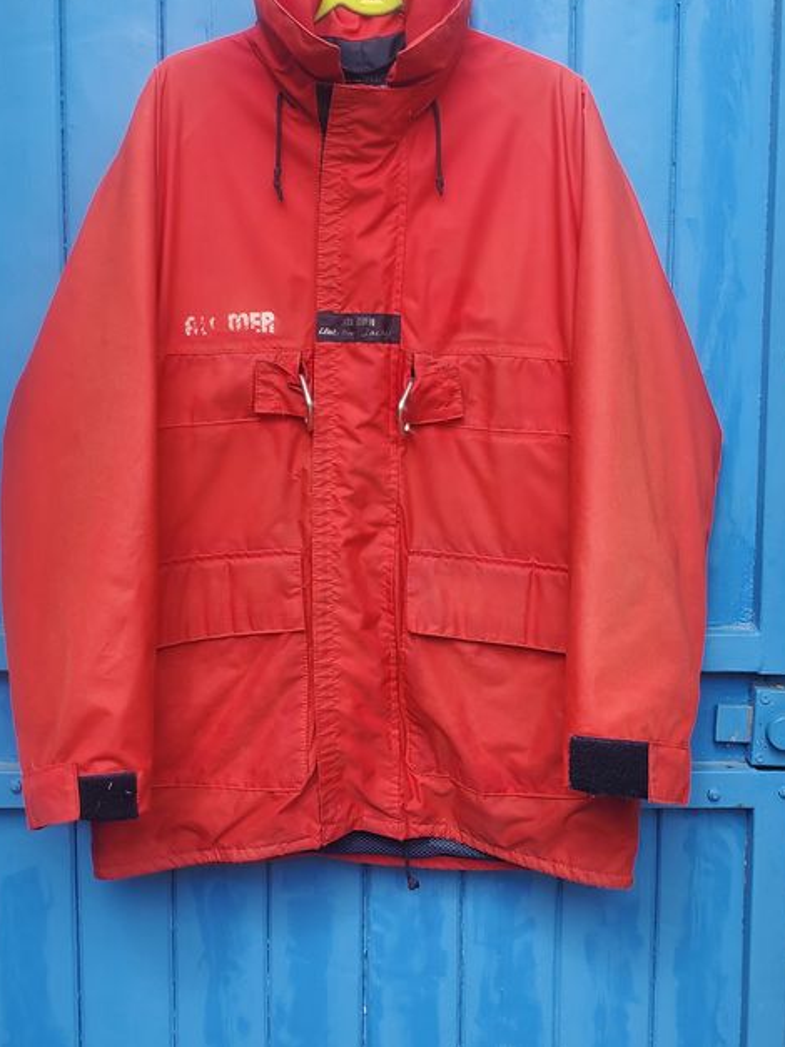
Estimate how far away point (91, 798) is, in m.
1.288
